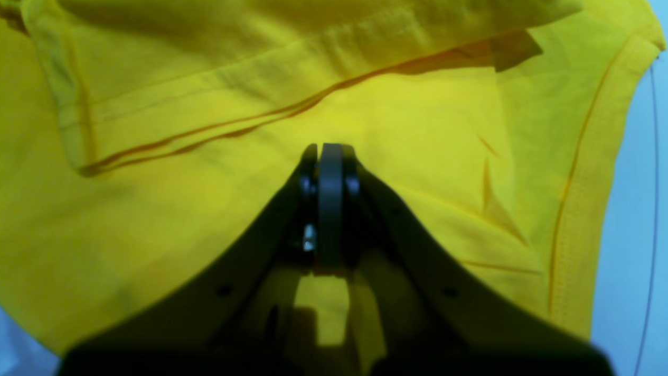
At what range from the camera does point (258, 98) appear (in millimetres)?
125

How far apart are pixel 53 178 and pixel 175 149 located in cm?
4.8

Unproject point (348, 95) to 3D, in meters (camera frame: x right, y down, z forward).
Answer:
(0.007, -0.045, 0.142)

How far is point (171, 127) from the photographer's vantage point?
0.391ft

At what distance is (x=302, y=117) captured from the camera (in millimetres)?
135

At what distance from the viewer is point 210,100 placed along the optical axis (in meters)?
0.12

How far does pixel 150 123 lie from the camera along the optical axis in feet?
0.39

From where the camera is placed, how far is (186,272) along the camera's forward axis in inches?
4.61

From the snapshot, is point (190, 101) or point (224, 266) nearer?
point (224, 266)

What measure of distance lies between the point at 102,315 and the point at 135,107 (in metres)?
0.08

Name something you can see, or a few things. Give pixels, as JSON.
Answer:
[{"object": "thin wire", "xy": [656, 211]}]

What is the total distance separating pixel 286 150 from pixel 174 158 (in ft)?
0.15

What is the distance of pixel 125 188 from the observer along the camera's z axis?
0.12 m

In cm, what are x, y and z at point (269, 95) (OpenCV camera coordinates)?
(-2.8, -3.9, 12.5)

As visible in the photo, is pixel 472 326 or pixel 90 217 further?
pixel 90 217

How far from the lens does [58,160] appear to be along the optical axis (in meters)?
0.12
